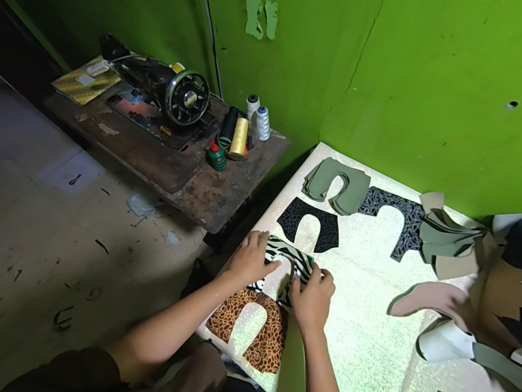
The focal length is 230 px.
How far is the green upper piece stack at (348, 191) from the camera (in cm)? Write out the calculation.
Opposite edges: (310, 171), (363, 200)
True span ≈ 16.9 cm
Apparent span = √((363 - 310)² + (200 - 171)²) = 60 px
Distance = focal length · true span / apparent span = 230 · 16.9 / 60 = 64.8 cm
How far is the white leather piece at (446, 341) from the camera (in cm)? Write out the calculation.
Opposite edges: (417, 340), (475, 340)
True span ≈ 11.7 cm
Apparent span = 475 - 417 = 58 px
Distance = focal length · true span / apparent span = 230 · 11.7 / 58 = 46.4 cm
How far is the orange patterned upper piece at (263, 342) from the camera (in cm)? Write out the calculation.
Opposite edges: (212, 315), (278, 369)
True span ≈ 19.2 cm
Apparent span = √((278 - 212)² + (369 - 315)²) = 85 px
Distance = focal length · true span / apparent span = 230 · 19.2 / 85 = 52.0 cm
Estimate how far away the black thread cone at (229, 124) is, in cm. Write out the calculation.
Opposite edges: (234, 106), (222, 147)
True span ≈ 12.9 cm
Apparent span = √((234 - 222)² + (147 - 106)²) = 43 px
Distance = focal length · true span / apparent span = 230 · 12.9 / 43 = 69.0 cm
